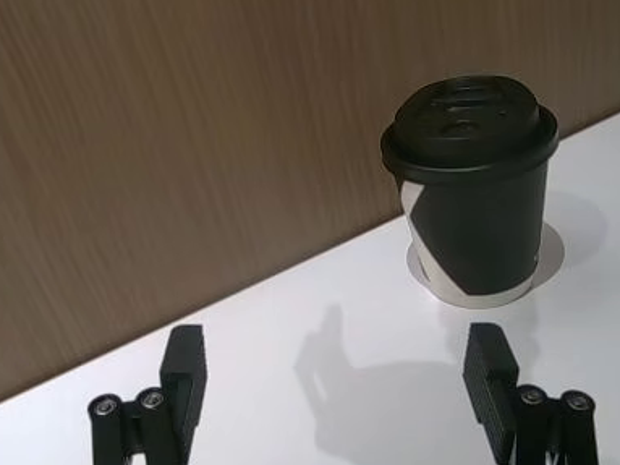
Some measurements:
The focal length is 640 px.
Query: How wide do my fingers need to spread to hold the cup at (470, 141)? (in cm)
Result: About 7.5 centimeters.
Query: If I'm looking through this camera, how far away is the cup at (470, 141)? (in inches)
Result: About 11.7 inches from the camera.
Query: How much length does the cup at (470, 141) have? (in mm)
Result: Roughly 125 millimeters at its longest.
